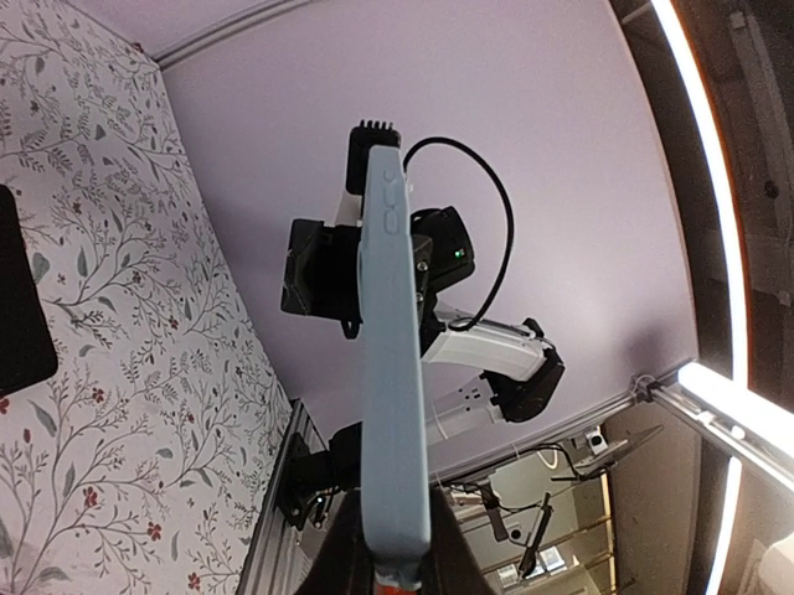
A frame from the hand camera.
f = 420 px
**Looking at the gripper, is the phone off to its left or its right?**
Left

**find the forward offset of the phone from the fingertips along the gripper's axis
Give it in millimeters. Roughly is fine.**
106 mm

